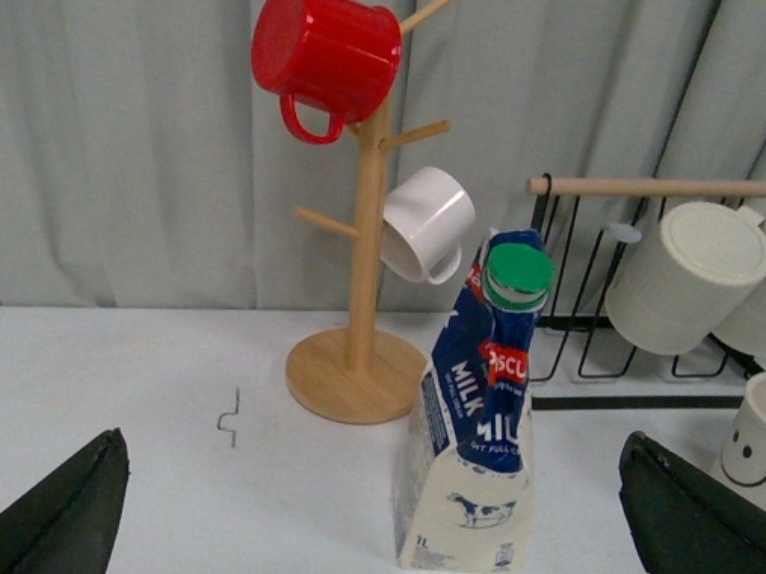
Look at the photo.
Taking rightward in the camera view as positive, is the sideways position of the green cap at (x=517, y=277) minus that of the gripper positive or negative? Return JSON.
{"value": "positive"}
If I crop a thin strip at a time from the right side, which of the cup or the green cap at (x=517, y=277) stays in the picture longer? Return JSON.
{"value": "the cup"}
